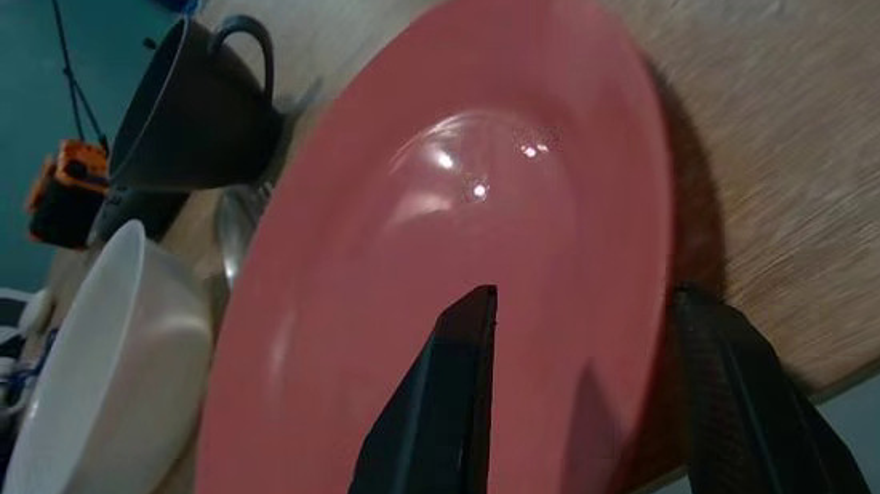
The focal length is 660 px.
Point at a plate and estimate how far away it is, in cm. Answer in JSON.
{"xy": [492, 152], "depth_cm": 19.5}
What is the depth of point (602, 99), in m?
0.148
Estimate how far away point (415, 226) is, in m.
0.213
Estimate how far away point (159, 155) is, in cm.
31.6
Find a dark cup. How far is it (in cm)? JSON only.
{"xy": [200, 125], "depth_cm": 32.2}
